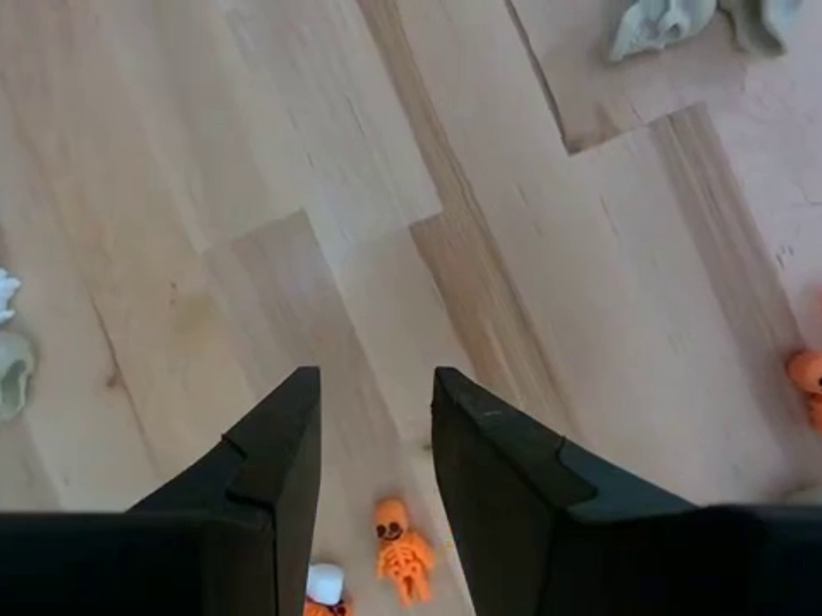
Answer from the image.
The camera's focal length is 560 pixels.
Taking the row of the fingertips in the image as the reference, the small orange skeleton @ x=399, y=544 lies below it.
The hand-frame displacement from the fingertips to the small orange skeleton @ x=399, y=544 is 1.1 centimeters to the right, 8.5 centimeters down and 5.0 centimeters forward.
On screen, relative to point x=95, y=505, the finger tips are higher.
